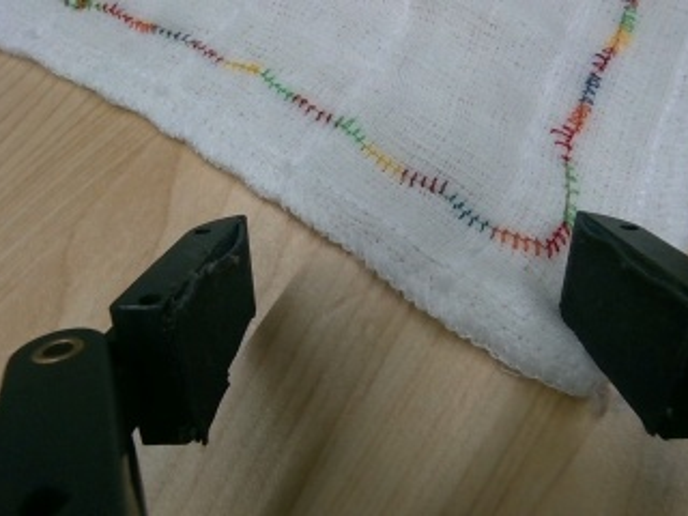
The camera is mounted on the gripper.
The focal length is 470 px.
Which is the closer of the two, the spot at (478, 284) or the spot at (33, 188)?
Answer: Between the spot at (33, 188) and the spot at (478, 284), the nearer to the camera turns out to be the spot at (478, 284).
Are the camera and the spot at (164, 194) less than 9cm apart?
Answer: no
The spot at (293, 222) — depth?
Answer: The spot at (293, 222) has a depth from the camera of 11.8cm.
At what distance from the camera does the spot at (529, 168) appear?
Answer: The depth at the spot at (529, 168) is 11.6cm.
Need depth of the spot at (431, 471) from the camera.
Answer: The spot at (431, 471) has a depth from the camera of 9.2cm.
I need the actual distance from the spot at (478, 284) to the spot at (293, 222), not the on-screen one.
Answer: The spot at (293, 222) lies at a distance from the spot at (478, 284) of about 4.8cm.
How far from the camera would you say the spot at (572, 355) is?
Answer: The spot at (572, 355) lies at roughly 9.6cm from the camera.
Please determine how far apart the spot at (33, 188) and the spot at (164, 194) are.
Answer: Taking depth into account, the spot at (33, 188) and the spot at (164, 194) are 3.7cm apart.
